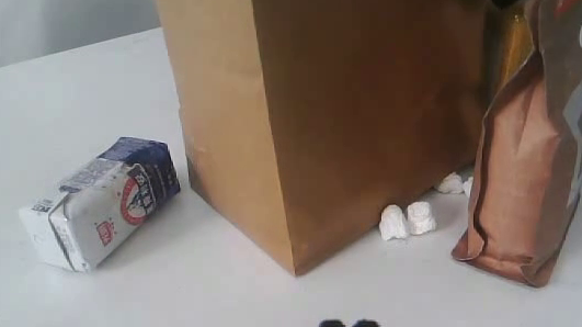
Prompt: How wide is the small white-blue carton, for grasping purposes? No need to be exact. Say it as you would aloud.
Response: fifty-six millimetres

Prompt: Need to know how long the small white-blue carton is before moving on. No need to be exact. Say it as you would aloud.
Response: one hundred nine millimetres

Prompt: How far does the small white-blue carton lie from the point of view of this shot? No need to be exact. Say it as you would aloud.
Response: three hundred fifty-seven millimetres

